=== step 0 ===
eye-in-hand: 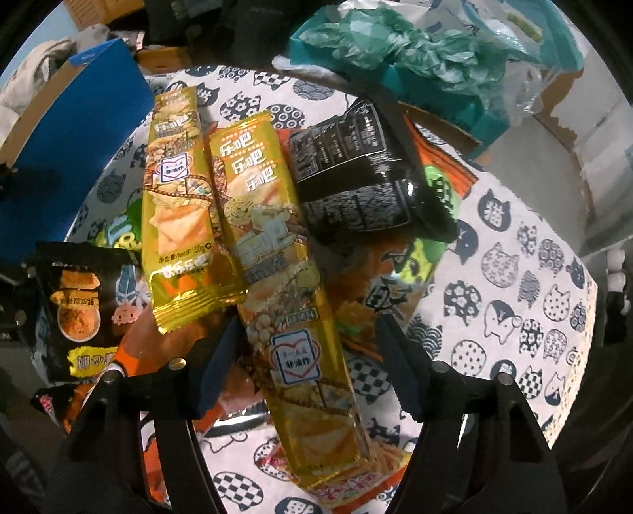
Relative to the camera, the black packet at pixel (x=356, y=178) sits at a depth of 0.110 m.
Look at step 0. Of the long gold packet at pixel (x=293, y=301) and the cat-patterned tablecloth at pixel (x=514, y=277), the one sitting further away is the cat-patterned tablecloth.
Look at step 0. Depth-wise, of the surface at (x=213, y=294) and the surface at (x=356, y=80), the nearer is the surface at (x=213, y=294).
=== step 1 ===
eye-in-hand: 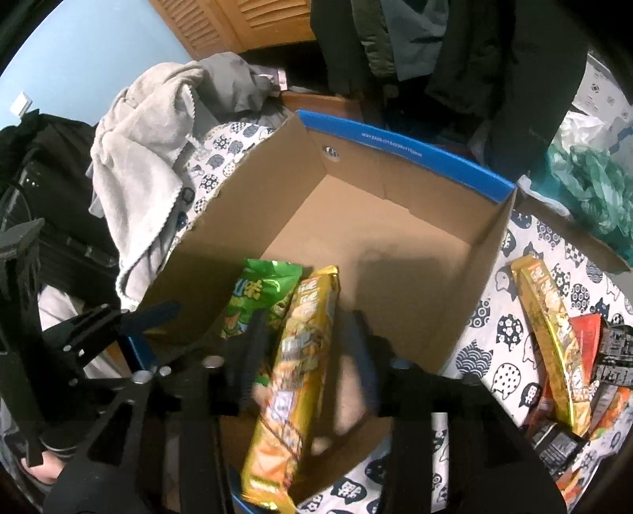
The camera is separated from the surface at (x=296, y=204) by 0.310 m.
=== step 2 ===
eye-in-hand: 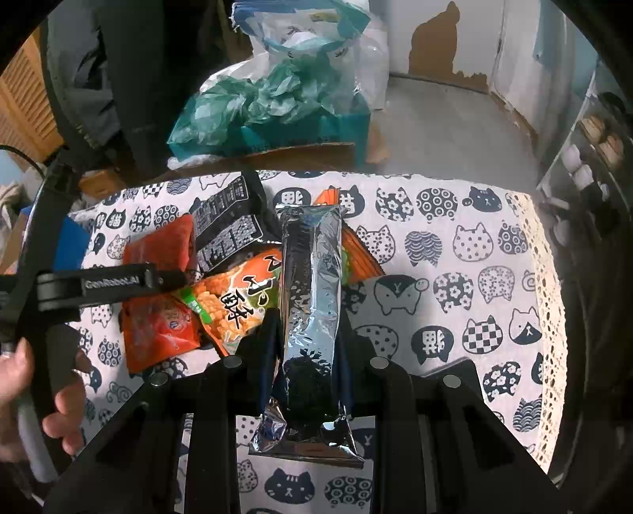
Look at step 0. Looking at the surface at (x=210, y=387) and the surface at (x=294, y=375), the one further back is the surface at (x=294, y=375).
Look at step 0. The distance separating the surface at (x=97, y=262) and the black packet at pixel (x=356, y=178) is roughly 0.132 m.
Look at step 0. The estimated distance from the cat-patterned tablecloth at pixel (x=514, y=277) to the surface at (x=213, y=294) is 0.242 m.
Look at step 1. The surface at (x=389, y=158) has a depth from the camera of 0.206 m.
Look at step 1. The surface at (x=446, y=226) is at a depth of 0.230 m.
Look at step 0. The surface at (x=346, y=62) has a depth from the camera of 0.239 m.
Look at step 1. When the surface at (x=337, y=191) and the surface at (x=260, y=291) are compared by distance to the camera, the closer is the surface at (x=260, y=291).
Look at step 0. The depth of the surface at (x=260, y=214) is 0.117 m.
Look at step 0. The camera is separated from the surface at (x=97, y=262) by 0.085 m.
